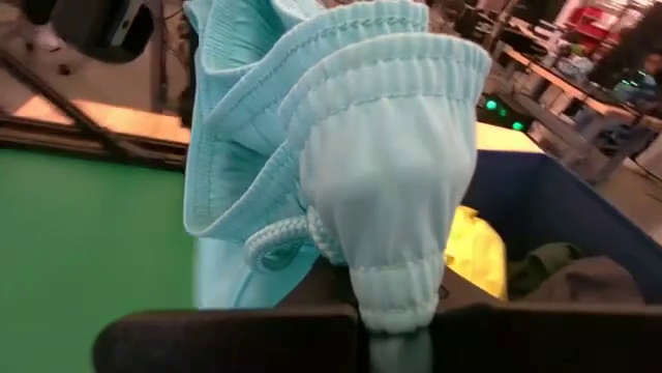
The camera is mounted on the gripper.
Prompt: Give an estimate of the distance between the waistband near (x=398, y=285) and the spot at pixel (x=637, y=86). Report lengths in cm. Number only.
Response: 368.9

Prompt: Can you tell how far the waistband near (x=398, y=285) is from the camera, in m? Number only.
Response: 0.062

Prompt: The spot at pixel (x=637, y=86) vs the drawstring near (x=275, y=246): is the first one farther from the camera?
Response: yep

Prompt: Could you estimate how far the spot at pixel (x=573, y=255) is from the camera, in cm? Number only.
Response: 37.5

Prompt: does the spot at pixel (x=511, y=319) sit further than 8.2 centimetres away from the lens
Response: nope

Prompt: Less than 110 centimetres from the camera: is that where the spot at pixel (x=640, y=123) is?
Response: nope

